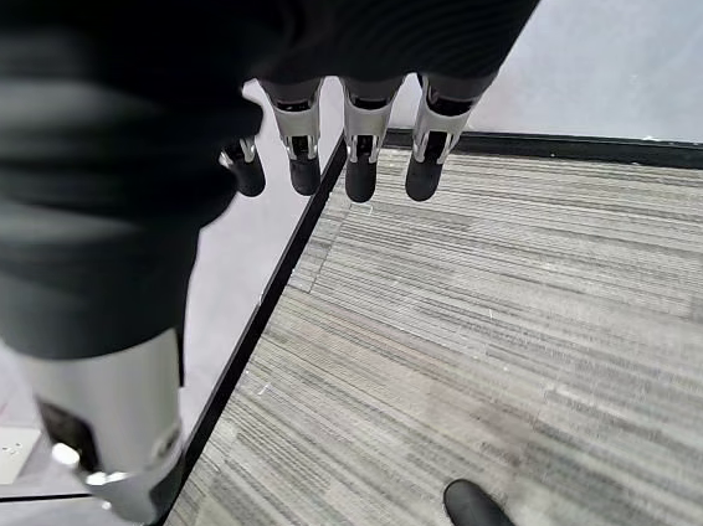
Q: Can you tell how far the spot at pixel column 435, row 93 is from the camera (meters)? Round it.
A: 0.12 meters
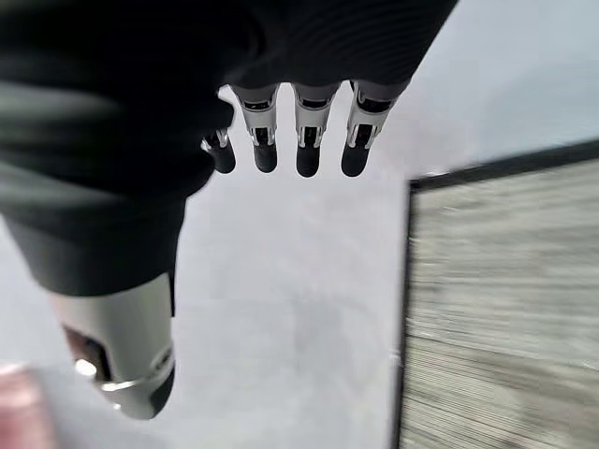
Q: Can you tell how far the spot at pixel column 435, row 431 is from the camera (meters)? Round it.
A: 0.62 meters
